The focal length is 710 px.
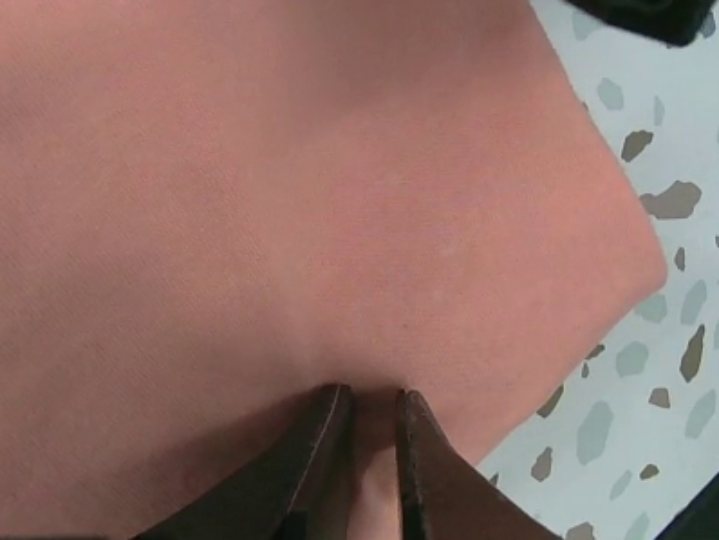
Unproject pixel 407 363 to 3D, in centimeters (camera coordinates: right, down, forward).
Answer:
(1.0, 2.0, 14.6)

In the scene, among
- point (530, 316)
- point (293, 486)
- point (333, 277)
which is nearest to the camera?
point (293, 486)

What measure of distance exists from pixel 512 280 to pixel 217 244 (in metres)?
0.07

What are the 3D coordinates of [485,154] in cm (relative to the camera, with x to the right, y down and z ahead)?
(2.6, -2.3, 14.2)

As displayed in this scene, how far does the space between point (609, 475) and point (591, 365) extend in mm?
46

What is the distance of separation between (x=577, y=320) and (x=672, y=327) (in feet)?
0.26

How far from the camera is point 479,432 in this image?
0.16m

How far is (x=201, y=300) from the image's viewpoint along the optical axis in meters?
0.12

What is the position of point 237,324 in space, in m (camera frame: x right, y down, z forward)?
(-0.021, 0.010, 0.125)

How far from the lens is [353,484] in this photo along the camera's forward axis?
0.15m

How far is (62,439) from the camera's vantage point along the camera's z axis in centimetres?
11.5

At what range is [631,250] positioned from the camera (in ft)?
0.55

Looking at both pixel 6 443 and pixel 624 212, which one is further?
pixel 624 212

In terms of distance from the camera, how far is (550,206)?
0.15 m

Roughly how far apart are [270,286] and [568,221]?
7.0cm

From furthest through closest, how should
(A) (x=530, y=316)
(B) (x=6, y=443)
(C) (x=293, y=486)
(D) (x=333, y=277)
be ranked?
(A) (x=530, y=316), (D) (x=333, y=277), (B) (x=6, y=443), (C) (x=293, y=486)

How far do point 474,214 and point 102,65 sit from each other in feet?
0.24

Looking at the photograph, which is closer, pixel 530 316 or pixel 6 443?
pixel 6 443

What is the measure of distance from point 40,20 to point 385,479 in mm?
107

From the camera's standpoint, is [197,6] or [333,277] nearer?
[197,6]

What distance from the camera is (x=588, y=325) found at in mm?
165

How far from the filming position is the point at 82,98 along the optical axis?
4.17 inches

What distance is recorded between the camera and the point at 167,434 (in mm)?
124
